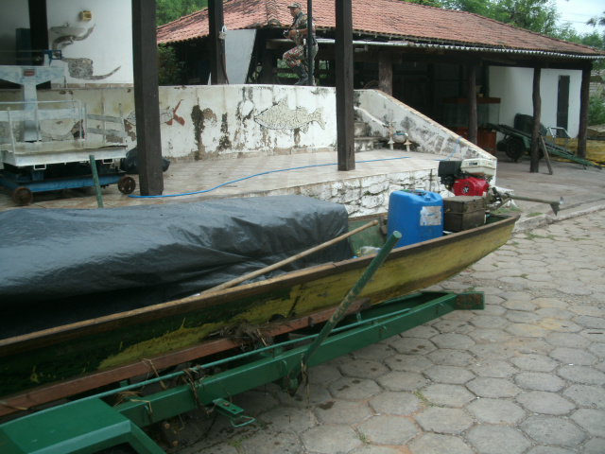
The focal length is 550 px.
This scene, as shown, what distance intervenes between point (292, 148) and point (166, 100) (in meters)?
2.48

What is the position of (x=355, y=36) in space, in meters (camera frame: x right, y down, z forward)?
(1.25, -4.46, 12.76)

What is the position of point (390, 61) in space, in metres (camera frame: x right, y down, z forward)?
(1.91, -3.58, 11.78)

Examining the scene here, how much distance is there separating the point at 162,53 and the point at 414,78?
806cm

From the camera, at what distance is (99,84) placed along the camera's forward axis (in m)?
10.3

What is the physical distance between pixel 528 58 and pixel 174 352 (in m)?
14.5

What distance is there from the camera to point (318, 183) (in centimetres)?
644

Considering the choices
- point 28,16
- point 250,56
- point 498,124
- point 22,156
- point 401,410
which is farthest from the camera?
point 498,124

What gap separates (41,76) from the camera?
240 inches

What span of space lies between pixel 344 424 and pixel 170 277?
130cm

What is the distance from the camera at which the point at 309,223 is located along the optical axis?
148 inches

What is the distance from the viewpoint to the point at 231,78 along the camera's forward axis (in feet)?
38.8

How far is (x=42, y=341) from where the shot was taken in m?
2.24

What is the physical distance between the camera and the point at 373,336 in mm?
3463

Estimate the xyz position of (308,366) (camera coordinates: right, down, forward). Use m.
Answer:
(0.03, 0.79, 3.07)

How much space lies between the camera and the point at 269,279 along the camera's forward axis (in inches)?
118

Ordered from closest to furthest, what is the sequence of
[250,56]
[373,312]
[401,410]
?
[401,410] < [373,312] < [250,56]

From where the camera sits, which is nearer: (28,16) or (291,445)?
(291,445)

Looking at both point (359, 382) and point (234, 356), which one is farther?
point (359, 382)

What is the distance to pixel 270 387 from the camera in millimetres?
3607

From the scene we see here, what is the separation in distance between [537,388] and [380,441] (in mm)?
1201

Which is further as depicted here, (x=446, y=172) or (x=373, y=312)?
(x=446, y=172)

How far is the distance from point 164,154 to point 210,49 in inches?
117
